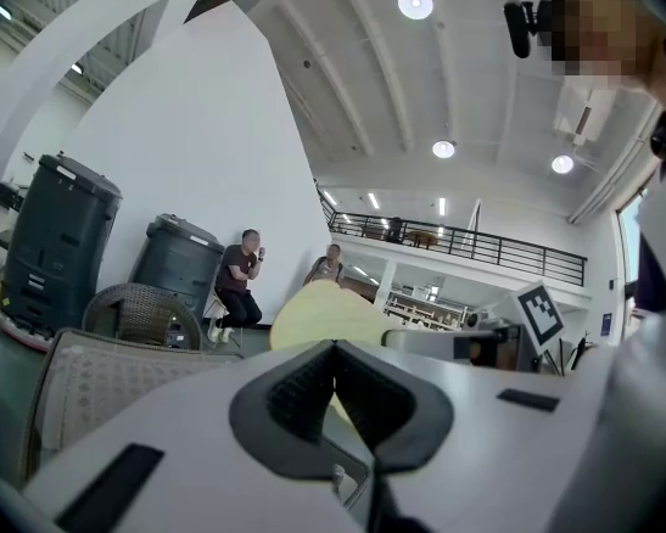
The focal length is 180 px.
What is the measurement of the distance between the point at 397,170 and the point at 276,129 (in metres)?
5.020

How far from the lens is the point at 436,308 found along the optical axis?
4.482m

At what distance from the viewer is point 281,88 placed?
1.846 meters

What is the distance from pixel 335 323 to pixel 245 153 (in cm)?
240.6

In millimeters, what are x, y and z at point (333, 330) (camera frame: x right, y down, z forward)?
(0, 61, 172)

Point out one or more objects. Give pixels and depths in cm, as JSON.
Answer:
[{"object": "bread", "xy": [323, 314], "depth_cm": 17.6}]

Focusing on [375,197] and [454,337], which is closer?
[454,337]

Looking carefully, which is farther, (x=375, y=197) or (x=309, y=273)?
(x=375, y=197)

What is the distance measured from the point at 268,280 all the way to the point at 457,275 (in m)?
4.157

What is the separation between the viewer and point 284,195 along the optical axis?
2.513 metres

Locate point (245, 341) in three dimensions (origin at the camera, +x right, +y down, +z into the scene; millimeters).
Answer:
(-1112, 978, 2155)

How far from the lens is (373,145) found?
582.4cm

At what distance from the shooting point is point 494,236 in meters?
3.885

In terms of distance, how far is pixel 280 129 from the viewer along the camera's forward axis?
6.865 feet

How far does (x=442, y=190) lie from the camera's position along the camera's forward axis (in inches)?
201.11

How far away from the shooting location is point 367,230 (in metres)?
5.876

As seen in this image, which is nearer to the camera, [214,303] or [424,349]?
[424,349]

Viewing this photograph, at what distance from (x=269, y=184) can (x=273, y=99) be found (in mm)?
1204
